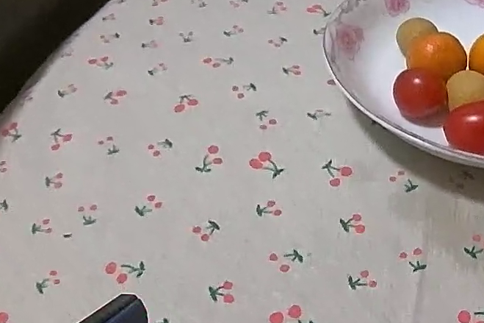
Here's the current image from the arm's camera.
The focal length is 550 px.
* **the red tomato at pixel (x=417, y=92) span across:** 2.8cm
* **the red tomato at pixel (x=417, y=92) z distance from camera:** 27.7cm
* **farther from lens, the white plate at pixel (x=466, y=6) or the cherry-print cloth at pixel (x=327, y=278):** the white plate
